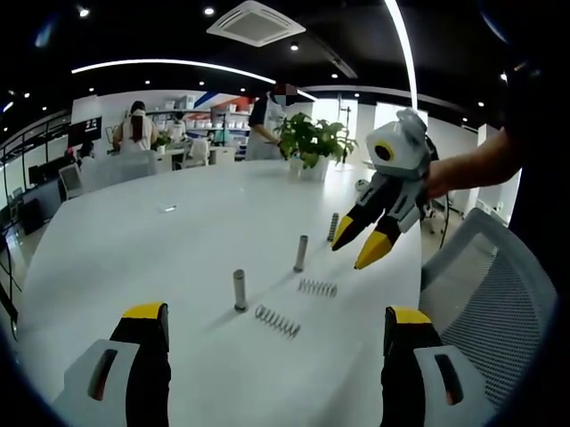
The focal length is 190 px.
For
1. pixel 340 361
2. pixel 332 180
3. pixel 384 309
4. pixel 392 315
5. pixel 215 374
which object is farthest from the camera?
pixel 332 180

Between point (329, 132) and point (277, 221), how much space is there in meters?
0.58

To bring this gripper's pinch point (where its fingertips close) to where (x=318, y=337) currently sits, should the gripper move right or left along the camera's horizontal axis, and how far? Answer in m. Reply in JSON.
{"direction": "right", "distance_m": 0.036}

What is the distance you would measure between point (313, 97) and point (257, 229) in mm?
6336

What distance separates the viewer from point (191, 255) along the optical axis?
285 millimetres

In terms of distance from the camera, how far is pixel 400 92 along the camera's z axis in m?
3.31

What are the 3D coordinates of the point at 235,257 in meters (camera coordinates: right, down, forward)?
(-0.076, 0.059, 0.297)

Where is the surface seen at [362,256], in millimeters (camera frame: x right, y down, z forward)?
(92, 40, 198)

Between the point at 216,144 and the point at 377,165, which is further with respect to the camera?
the point at 216,144

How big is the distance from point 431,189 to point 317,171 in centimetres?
70.9

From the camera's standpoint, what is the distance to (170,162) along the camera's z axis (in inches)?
92.77

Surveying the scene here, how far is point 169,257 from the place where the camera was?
27.2 cm

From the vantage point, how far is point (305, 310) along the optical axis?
209mm

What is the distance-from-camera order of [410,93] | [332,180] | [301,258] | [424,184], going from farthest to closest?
[410,93] → [332,180] → [301,258] → [424,184]

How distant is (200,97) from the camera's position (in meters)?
4.04

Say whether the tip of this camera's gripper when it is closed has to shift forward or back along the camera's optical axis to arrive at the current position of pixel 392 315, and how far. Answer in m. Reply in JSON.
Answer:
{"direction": "back", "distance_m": 0.029}

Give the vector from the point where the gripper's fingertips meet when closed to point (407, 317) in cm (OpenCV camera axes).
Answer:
(6.7, -0.5, -3.7)

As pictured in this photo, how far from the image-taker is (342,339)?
0.17 meters

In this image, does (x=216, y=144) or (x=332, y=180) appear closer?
(x=332, y=180)

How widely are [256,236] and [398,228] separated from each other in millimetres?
259

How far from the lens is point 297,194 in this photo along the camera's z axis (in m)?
0.66

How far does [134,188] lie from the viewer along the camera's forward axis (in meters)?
0.64

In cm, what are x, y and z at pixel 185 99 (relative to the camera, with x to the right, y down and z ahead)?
(-260.1, -330.0, 380.7)

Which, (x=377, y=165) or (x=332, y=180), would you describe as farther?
(x=332, y=180)

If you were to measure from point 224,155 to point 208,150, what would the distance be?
1.102ft

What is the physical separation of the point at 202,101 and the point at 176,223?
5357mm

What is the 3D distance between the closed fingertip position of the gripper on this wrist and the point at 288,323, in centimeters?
9.4
